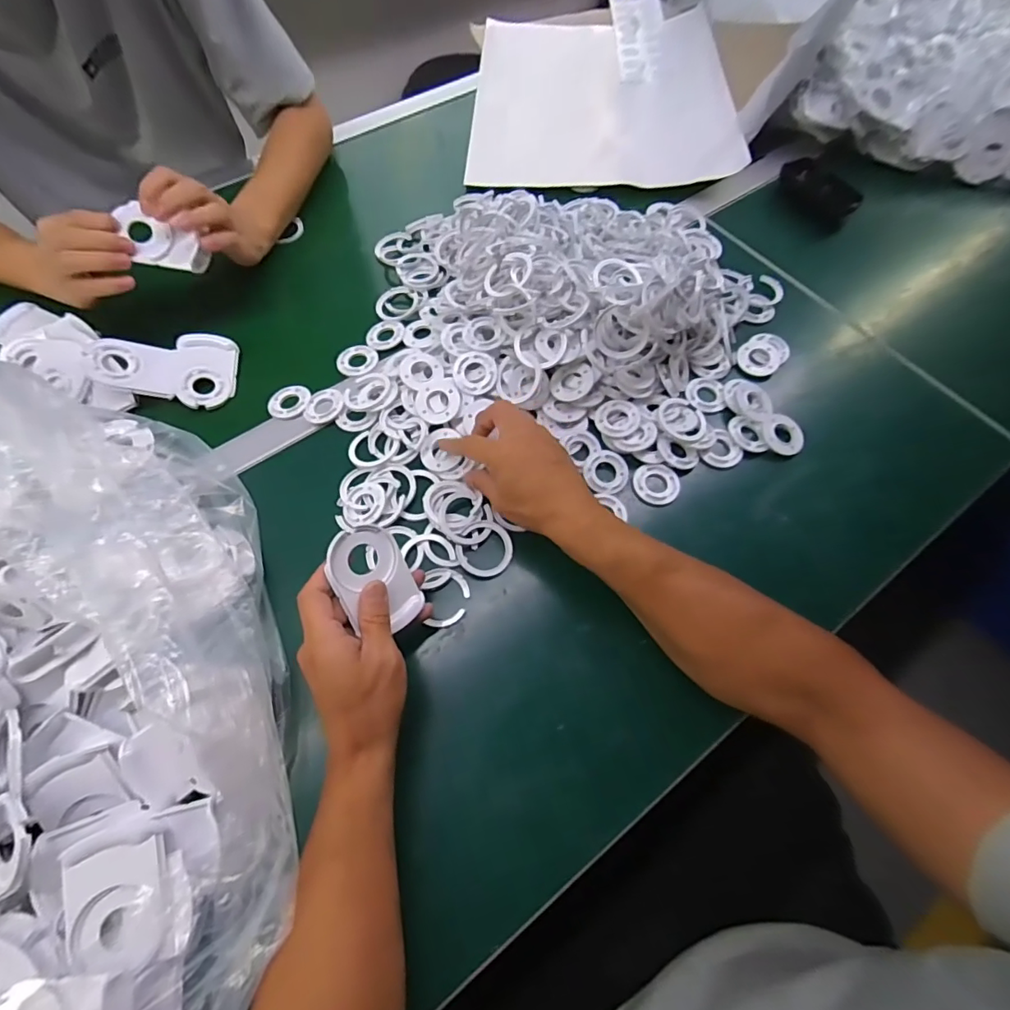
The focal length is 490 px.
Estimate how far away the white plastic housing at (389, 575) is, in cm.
37.3
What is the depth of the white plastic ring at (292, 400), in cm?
52.2
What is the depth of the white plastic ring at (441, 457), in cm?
47.9
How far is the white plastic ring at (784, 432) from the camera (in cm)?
49.8
